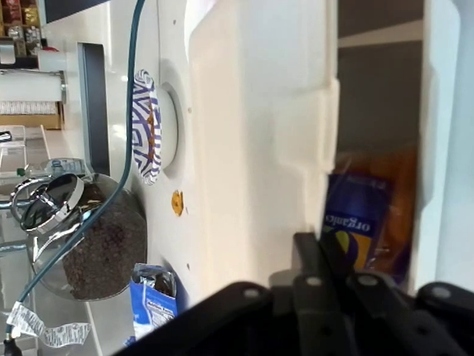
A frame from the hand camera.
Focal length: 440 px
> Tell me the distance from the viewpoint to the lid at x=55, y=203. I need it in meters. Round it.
Maybe 0.76 meters.
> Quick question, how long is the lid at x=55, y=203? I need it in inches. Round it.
Estimated 5 inches.
